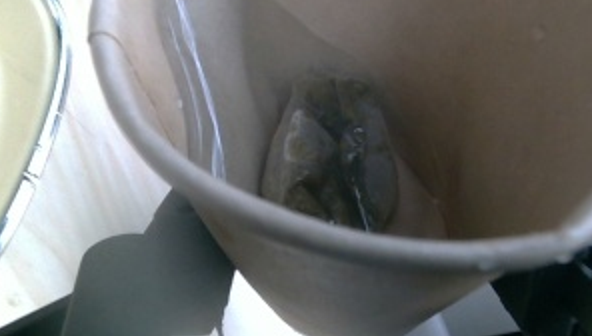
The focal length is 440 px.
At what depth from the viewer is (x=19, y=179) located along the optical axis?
134 mm

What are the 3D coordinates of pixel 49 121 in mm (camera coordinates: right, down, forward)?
(-78, -15, 140)

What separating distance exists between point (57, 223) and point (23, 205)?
12.3cm

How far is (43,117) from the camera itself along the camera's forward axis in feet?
0.461

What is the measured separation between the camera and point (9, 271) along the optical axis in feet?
0.713

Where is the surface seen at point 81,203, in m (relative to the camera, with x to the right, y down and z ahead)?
(-0.123, 0.020, 0.256)

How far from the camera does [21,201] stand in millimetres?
131

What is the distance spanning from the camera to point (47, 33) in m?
0.151

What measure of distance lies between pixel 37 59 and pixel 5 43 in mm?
16

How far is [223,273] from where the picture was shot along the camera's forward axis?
0.080 meters

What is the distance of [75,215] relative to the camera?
0.825ft

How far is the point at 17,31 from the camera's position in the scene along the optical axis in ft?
0.501

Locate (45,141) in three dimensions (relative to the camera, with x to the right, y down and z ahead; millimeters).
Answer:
(-78, -9, 138)

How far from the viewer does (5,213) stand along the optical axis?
12.8cm
